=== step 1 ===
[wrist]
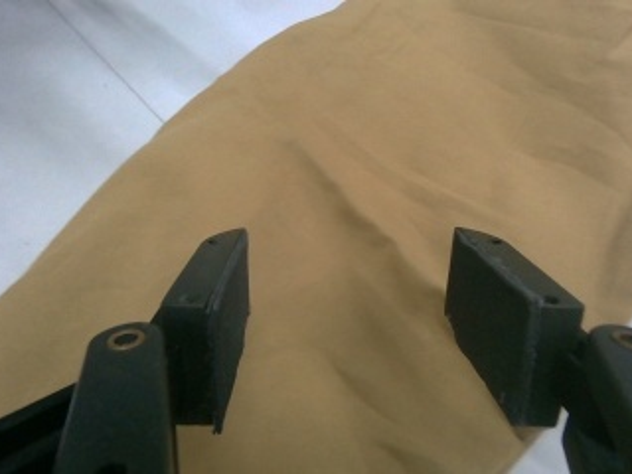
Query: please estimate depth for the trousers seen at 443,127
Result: 18.4 cm.
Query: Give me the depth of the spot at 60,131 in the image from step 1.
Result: 18.9 cm.
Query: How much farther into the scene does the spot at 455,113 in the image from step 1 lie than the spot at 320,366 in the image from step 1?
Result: 5.0 cm.
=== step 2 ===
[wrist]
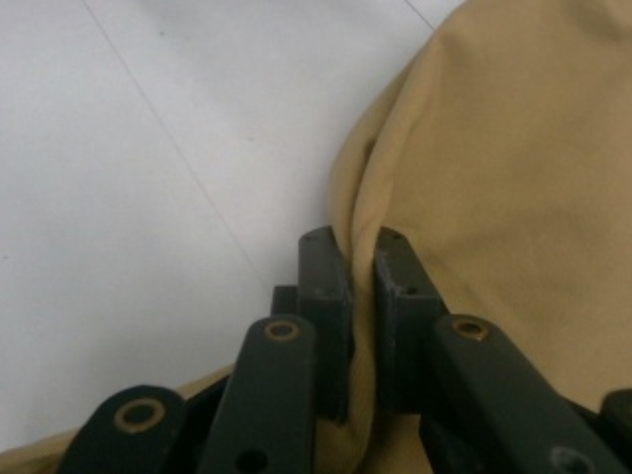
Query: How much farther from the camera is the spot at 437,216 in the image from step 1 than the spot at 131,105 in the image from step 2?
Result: 2.6 cm.
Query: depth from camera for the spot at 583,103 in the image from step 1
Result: 19.1 cm.
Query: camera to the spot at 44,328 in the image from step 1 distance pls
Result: 12.6 cm.
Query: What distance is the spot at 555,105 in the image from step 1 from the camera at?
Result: 19.1 cm.
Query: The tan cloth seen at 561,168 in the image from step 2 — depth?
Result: 10.6 cm.
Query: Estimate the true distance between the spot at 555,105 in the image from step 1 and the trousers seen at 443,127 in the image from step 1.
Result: 5.4 cm.
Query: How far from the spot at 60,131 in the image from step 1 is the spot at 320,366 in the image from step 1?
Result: 15.5 cm.
